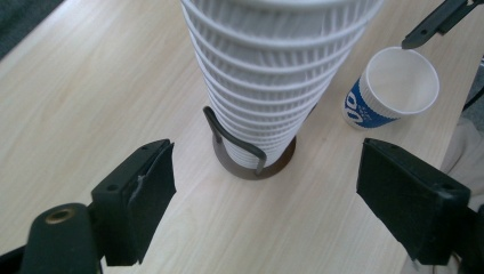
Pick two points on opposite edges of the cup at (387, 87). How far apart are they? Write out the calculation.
True size ≈ 7.4 cm
Edge pixels: (376, 54), (398, 119)
Size in pixels = √((398 - 376)² + (119 - 54)²) = 69 px
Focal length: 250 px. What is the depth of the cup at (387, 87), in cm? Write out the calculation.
Distance = focal length × true size / size in pixels = 250 × 7.4 / 69 = 26.8 cm
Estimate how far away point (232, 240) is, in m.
0.298
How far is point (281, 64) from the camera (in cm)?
9.3
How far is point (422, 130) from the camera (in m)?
0.340
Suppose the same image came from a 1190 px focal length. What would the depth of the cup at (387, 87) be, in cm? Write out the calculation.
Distance = focal length × true size / size in pixels = 1190 × 7.4 / 69 = 127.6 cm
